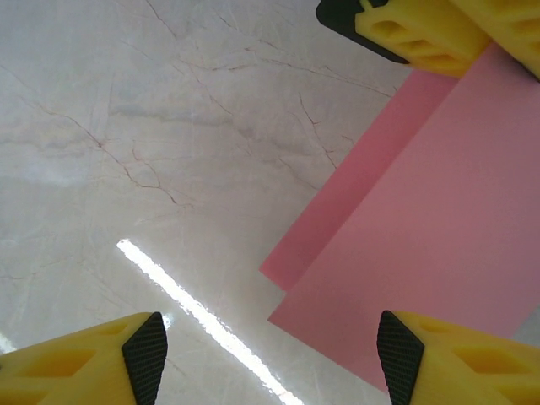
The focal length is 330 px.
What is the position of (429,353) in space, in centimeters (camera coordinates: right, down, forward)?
(3.3, 3.0, 6.6)

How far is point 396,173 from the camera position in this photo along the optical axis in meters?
0.092

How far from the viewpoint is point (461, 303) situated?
0.100m

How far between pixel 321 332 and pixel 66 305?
13.9 centimetres

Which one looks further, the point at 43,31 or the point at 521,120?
the point at 43,31

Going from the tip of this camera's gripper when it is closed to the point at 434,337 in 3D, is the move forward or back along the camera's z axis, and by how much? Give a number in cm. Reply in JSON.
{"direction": "back", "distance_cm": 2.1}

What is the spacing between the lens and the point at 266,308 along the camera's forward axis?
0.494 ft

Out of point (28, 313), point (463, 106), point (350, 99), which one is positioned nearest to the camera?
point (463, 106)

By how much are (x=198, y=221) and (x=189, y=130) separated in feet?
0.148

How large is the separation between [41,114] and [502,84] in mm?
207

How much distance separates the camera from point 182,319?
0.515ft

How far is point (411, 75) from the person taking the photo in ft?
0.474

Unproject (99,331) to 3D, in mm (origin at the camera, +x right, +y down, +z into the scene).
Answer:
(-39, 30, 77)

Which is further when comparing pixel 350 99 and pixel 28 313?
pixel 28 313

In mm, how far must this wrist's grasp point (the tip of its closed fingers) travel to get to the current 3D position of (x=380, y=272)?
35

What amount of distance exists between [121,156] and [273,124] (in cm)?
7.9

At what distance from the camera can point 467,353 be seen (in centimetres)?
6.8

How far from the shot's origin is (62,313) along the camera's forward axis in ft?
0.552

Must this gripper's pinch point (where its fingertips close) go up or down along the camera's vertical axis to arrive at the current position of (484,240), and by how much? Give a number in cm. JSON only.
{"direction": "up", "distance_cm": 2.4}

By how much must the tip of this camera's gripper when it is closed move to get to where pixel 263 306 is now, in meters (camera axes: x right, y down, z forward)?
(-0.003, 0.012, 0.058)

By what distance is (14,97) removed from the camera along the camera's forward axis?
182 mm

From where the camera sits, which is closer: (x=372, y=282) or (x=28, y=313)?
(x=372, y=282)

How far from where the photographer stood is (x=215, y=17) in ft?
0.538

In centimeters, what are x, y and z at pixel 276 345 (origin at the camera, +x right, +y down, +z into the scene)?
(0.5, 6.4, 14.9)

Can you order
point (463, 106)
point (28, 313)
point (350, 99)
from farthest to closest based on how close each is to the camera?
point (28, 313) → point (350, 99) → point (463, 106)

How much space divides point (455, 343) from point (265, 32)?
149 millimetres

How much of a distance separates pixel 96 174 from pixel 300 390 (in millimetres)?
144
